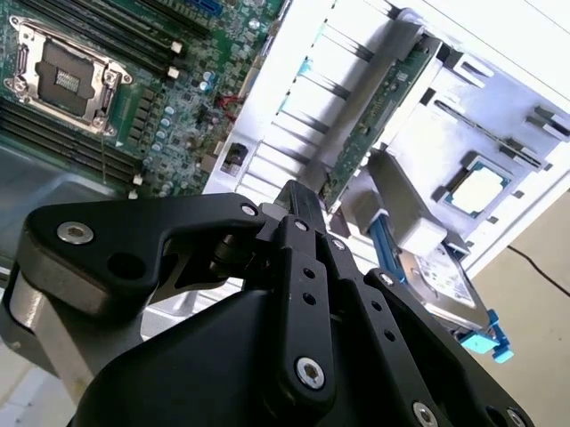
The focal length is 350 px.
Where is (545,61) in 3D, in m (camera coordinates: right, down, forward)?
(0.243, -0.141, 0.325)

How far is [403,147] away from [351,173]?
9.9 centimetres

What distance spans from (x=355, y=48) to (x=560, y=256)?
5.291 feet

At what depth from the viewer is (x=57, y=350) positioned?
0.065 meters

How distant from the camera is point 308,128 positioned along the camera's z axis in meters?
0.360

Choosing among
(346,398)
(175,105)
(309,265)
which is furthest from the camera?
(175,105)

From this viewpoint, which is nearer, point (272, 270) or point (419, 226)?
point (272, 270)

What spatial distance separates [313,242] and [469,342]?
0.254 meters

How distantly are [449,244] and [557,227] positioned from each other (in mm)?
1349

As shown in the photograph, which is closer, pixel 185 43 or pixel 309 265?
pixel 309 265

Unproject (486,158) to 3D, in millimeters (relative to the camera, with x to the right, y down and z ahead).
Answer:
(209, -56, 361)

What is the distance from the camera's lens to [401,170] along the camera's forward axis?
1.080ft

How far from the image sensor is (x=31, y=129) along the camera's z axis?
0.337m

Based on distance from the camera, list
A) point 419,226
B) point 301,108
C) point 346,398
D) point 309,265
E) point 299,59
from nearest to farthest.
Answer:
1. point 346,398
2. point 309,265
3. point 299,59
4. point 419,226
5. point 301,108

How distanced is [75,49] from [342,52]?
234 millimetres

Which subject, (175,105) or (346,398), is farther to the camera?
(175,105)

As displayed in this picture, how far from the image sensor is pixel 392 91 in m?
0.286

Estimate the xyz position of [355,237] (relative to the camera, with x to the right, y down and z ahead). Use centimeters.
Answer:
(8.8, 3.0, 43.0)

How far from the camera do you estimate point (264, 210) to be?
0.414 ft

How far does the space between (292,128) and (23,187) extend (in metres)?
0.256

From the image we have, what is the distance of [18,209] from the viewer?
294 millimetres

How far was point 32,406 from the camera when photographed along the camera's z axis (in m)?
1.082

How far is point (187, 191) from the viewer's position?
0.374m
